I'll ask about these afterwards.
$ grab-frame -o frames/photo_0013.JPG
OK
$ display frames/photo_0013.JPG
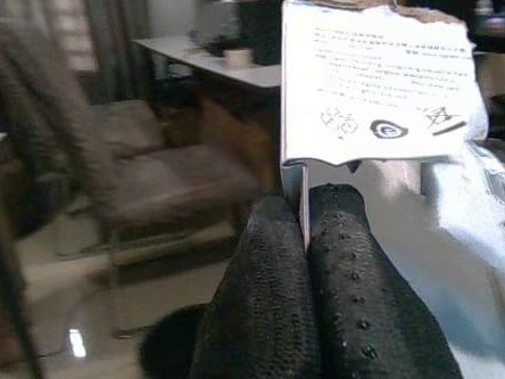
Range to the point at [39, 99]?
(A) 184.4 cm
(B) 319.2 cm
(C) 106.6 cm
C

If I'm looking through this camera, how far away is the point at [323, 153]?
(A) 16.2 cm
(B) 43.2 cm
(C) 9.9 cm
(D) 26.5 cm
C

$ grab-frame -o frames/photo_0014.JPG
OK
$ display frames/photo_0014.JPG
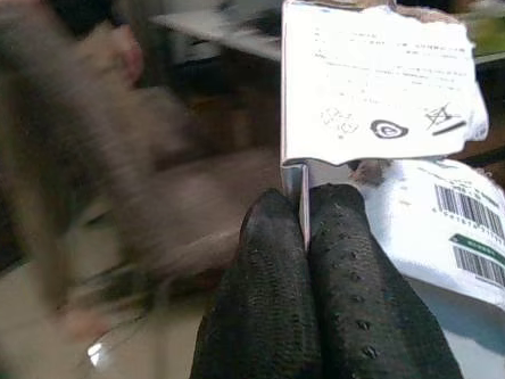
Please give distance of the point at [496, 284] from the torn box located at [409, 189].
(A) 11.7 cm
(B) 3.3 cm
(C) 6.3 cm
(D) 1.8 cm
B

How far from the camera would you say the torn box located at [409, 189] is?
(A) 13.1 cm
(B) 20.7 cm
A

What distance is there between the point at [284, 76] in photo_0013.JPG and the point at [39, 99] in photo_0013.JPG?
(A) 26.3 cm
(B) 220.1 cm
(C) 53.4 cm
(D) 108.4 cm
D

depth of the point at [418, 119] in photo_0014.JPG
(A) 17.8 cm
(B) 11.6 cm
B

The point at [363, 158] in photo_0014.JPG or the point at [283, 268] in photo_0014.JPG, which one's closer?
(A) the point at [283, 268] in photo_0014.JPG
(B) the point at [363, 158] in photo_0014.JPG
A

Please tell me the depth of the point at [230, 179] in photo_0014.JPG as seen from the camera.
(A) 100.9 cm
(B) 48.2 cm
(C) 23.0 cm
A

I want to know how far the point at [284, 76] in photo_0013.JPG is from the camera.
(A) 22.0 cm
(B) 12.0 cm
B

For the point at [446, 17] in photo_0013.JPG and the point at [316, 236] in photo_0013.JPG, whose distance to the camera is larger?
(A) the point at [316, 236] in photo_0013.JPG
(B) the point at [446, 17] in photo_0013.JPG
B

